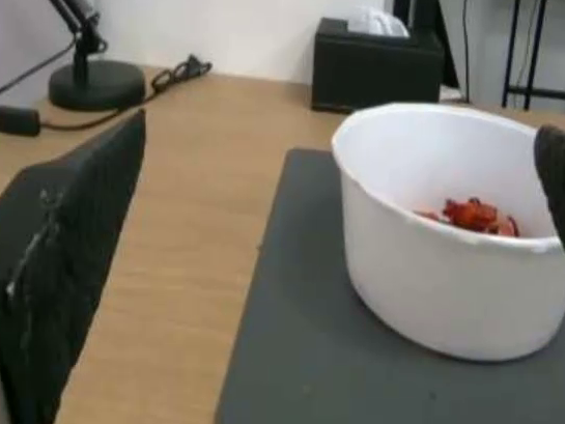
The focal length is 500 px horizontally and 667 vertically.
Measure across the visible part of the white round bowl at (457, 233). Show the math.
Physical size: about 21.9 cm
Edge pixels: (441, 106), (473, 359)
Size in the image = sqrt((473 - 441)^2 + (359 - 106)^2) = 255 px
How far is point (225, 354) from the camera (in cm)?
37.7
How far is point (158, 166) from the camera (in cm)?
61.5
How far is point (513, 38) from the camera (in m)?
2.688
